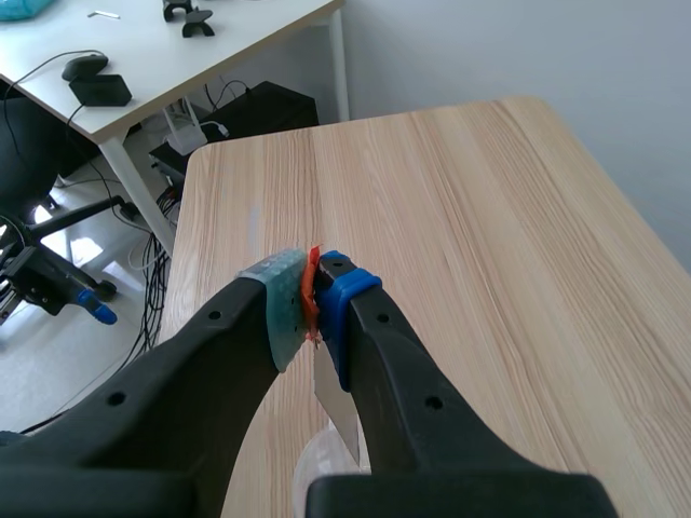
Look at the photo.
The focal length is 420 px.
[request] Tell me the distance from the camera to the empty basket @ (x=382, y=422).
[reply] I can't see the empty basket here.
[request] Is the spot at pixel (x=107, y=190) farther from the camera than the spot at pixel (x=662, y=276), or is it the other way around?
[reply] The spot at pixel (x=107, y=190).
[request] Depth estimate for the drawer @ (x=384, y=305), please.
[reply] The camera can't see the drawer from here.
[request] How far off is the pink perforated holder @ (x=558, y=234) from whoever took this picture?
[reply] I can't see the pink perforated holder here.
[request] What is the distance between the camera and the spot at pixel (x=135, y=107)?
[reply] 80.3 cm.
